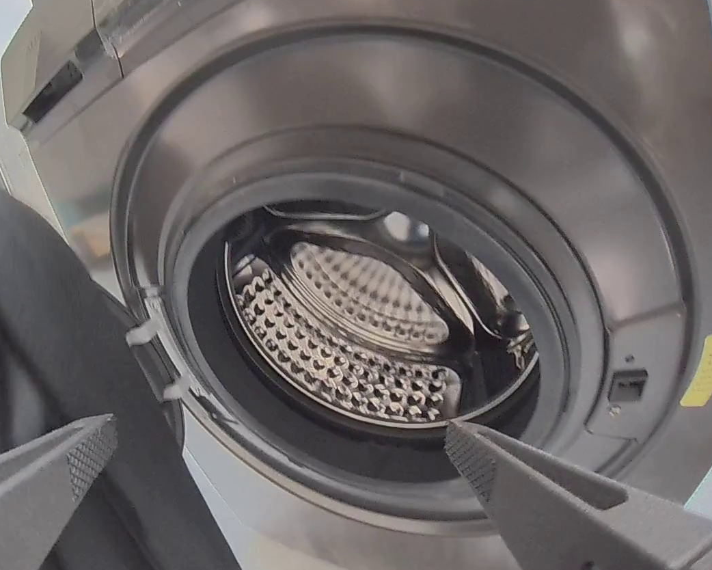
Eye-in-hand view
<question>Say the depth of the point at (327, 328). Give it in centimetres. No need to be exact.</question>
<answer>~63cm</answer>
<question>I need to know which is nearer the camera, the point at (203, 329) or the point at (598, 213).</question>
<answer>The point at (598, 213)</answer>
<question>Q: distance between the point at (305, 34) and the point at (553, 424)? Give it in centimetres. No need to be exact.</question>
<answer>~27cm</answer>
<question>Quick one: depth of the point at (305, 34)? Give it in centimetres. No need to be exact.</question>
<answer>~14cm</answer>
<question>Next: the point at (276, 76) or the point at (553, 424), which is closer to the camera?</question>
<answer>The point at (276, 76)</answer>
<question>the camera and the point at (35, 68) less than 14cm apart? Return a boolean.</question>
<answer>False</answer>
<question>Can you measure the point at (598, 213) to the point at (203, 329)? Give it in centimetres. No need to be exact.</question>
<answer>~32cm</answer>
